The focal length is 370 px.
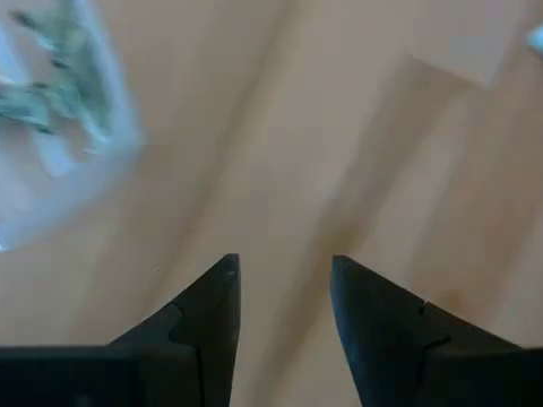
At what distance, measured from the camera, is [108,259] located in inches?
6.40

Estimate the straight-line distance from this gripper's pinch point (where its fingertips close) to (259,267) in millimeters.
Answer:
55

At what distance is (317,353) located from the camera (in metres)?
0.16

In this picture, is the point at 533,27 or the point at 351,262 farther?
the point at 533,27

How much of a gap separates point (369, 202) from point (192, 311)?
4.43 inches

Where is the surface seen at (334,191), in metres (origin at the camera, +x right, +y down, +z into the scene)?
(0.027, -0.005, 0.163)

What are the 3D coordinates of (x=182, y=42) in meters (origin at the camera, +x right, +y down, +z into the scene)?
(-0.040, -0.073, 0.164)

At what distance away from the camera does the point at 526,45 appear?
165mm

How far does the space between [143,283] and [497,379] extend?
14.6 centimetres

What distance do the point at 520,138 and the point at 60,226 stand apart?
209 millimetres

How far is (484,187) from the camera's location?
164 millimetres

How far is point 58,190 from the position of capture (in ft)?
0.53

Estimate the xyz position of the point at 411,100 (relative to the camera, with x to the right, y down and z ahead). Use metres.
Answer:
(0.061, -0.046, 0.164)

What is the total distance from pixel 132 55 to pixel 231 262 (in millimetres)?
118

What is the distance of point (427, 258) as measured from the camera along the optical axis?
16.3 cm

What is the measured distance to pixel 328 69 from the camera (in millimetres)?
164

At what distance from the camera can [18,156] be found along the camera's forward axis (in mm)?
163

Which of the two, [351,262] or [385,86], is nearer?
[351,262]

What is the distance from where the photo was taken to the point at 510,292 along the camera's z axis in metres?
0.16

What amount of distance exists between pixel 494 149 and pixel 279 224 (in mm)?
99

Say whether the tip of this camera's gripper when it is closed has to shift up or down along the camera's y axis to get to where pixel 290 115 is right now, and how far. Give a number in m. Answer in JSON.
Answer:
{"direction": "up", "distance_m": 0.059}

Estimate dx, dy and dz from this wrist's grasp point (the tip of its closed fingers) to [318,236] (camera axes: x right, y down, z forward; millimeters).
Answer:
(16, -5, 53)

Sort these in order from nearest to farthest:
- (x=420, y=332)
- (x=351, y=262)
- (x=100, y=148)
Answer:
(x=420, y=332), (x=351, y=262), (x=100, y=148)

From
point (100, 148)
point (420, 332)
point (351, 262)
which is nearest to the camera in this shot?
point (420, 332)

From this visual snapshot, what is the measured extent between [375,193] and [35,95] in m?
0.15

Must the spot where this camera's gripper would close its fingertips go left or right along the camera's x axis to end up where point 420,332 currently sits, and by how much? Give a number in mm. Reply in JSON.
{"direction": "right", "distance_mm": 21}
